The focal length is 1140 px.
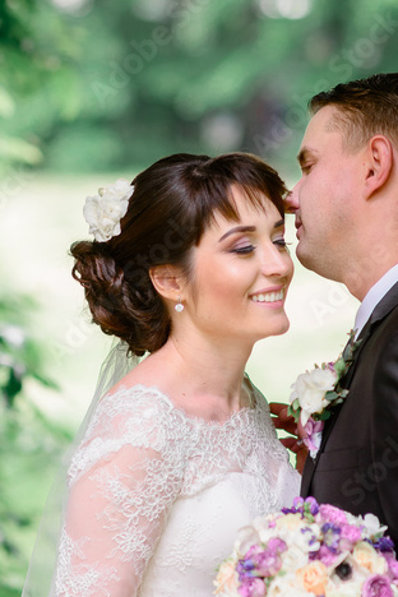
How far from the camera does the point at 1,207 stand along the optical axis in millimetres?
14515

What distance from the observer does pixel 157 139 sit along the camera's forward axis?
1894 centimetres

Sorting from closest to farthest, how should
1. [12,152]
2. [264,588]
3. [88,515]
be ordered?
[264,588] < [88,515] < [12,152]

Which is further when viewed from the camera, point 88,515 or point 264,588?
point 88,515

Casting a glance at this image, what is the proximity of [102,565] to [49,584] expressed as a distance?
609 mm

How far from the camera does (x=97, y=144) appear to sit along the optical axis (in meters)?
18.2

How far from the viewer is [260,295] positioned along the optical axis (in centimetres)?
270

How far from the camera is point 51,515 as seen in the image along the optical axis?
3.00 meters

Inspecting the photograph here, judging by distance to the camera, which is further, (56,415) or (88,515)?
(56,415)

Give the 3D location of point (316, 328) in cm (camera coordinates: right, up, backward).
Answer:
(126, -32, -1215)

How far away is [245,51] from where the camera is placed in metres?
17.8

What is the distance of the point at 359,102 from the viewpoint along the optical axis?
2676 mm

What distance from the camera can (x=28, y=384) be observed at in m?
10.9

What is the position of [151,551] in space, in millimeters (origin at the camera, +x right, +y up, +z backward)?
(-105, -559, -2520)

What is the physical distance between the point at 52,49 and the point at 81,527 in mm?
2813

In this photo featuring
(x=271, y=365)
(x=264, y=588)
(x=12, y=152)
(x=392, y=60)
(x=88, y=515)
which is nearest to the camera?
(x=264, y=588)

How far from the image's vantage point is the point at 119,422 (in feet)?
8.47

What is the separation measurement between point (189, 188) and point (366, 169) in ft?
1.46

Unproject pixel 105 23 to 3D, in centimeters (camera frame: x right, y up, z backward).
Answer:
(-156, 459, -1902)

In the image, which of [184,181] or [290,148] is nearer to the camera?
[184,181]

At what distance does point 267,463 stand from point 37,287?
1030 centimetres

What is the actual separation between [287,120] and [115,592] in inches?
538

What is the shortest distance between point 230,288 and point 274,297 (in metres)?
0.11
